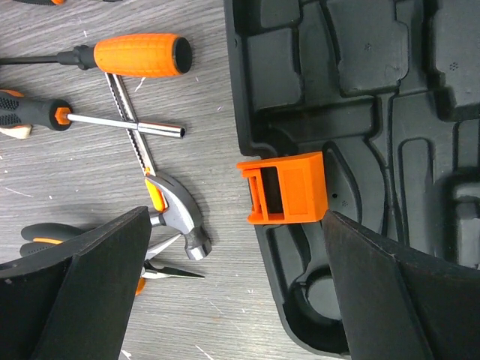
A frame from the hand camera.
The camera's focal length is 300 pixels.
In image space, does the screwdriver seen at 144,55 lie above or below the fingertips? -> In the image, the screwdriver seen at 144,55 is above the fingertips.
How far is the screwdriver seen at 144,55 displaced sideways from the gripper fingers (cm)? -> About 5.6 cm left, I think.
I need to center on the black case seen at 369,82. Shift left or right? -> From what I can see, right.
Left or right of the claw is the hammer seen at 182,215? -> Left for the hammer seen at 182,215.
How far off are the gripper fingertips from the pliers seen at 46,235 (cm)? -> 18.7 cm, roughly.
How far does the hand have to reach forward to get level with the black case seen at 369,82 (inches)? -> 1.8 in along the approach axis.
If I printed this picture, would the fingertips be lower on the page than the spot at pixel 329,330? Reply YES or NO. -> NO.
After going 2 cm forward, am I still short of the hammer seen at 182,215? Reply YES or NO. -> YES.
